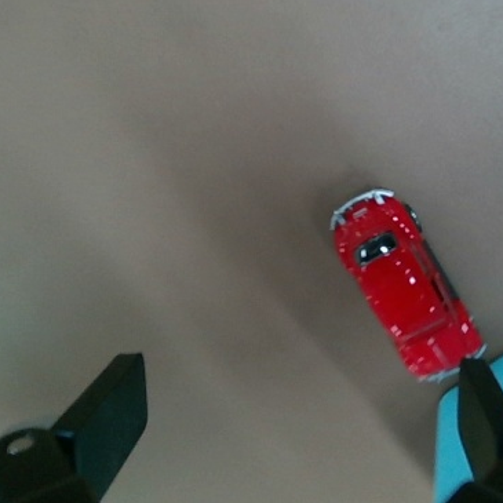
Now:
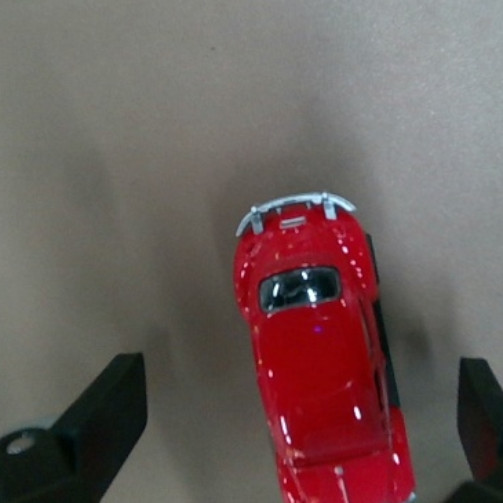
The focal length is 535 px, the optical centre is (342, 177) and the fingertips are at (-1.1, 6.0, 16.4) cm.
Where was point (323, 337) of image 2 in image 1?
[397, 272]
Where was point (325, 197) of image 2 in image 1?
[374, 192]
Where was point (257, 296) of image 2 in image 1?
[354, 260]
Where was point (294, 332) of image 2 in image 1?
[381, 273]
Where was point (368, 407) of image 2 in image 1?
[435, 303]
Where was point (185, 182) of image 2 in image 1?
[292, 208]
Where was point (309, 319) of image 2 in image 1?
[386, 263]
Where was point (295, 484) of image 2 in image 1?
[408, 353]
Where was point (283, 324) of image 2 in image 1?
[373, 270]
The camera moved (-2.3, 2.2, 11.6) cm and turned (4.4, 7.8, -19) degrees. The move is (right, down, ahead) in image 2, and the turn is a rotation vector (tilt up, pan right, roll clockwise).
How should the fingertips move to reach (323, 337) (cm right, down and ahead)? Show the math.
In image 1: (397, 272)
Lens distortion: small
With the camera's turn undone = (397, 272) rotated by (-4.4, -7.8, 19) degrees = (284, 315)
Parallax in x = 284 - 323 = -39 px
Pixels from centre = 284 - 342 = -58 px
Depth = (focal length * move right - pixels from centre * move ahead) / parallax = (535 * (-2.3) - (-58) * 11.6) / (-39) = (-1230.5 - (-672.8)) / (-39) = -557.7 / (-39) = 14.3 cm
Right of the camera = (x - centre x) * depth / focal length = (323 - 342) * 14.3 / 535 = -0.5 cm
Down from the camera = (y - centre y) * depth / focal length = (337 - 177) * 14.3 / 535 = 4.3 cm
From the fingertips = (right, down, depth) - fingertips = (-0.5, 4.3, 14.3) - (-1.1, 6.0, 16.4) = (0.6, -1.7, -2.1) cm
Would closing now pinch that exact spot? no
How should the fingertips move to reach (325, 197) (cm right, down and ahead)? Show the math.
In image 1: (374, 192)
Lens distortion: small
With the camera's turn undone = (374, 192) rotated by (-4.4, -7.8, 19) degrees = (289, 230)
Parallax in x = 289 - 325 = -36 px
Pixels from centre = 289 - 342 = -53 px
Depth = (focal length * move right - pixels from centre * move ahead) / parallax = (535 * (-2.3) - (-53) * 11.6) / (-36) = (-1230.5 - (-614.8)) / (-36) = -615.7 / (-36) = 17.1 cm
Right of the camera = (x - centre x) * depth / focal length = (325 - 342) * 17.1 / 535 = -0.5 cm
Down from the camera = (y - centre y) * depth / focal length = (197 - 177) * 17.1 / 535 = 0.6 cm
From the fingertips = (right, down, depth) - fingertips = (-0.5, 0.6, 17.1) - (-1.1, 6.0, 16.4) = (0.6, -5.4, 0.7) cm
Would closing now pinch that exact spot? no
